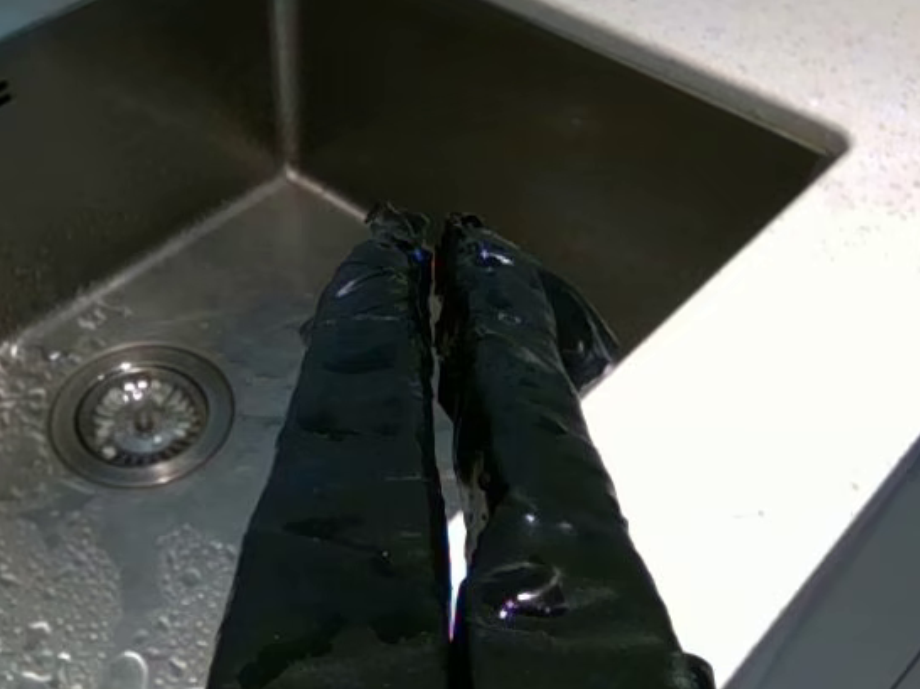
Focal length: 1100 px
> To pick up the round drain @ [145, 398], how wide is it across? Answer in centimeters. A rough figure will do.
Best guess: 11 cm.
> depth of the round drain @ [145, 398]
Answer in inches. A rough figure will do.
27 in, roughly.
